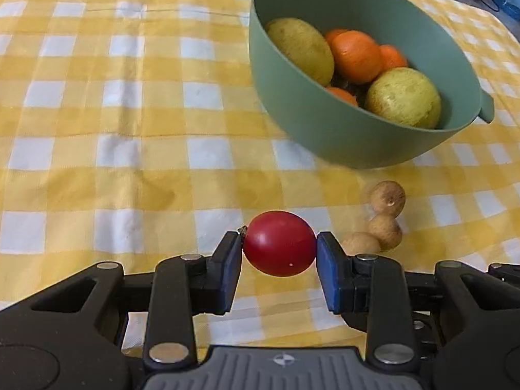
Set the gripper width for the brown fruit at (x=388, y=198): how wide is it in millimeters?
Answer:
The brown fruit at (x=388, y=198): about 27mm.
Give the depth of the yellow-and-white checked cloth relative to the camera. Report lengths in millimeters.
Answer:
Roughly 244mm from the viewpoint.
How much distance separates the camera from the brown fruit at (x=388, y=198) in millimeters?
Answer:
262mm from the camera.
